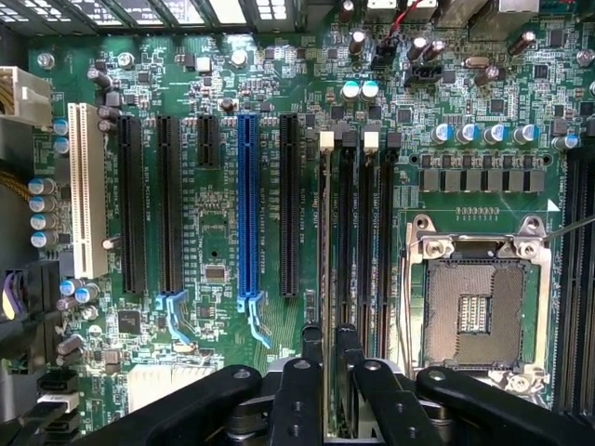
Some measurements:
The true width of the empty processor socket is 48 mm.
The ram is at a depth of 188 mm.
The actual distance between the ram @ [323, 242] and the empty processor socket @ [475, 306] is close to 85 mm.
